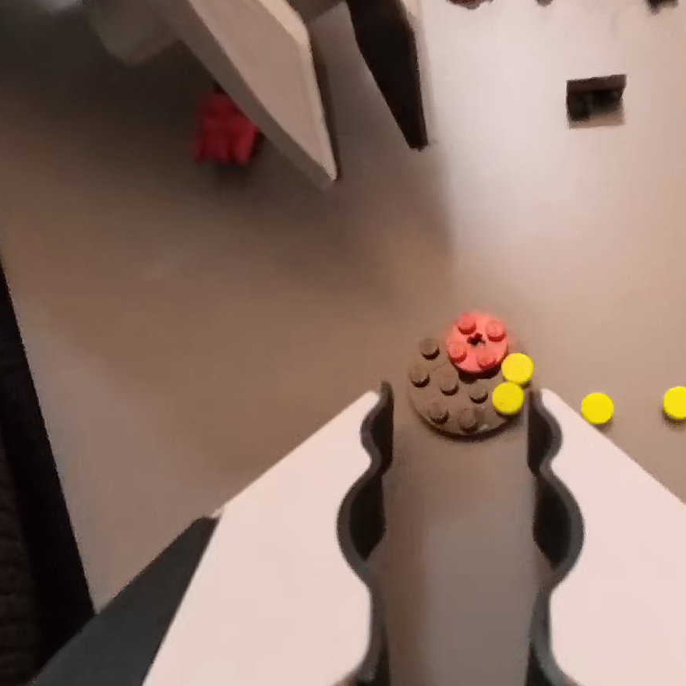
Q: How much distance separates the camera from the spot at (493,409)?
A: That's 15.5 cm.
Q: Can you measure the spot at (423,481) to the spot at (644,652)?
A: It comes to 9.5 cm.
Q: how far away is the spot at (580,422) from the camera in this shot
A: About 11.1 cm from the camera.
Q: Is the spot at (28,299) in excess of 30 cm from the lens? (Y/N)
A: N
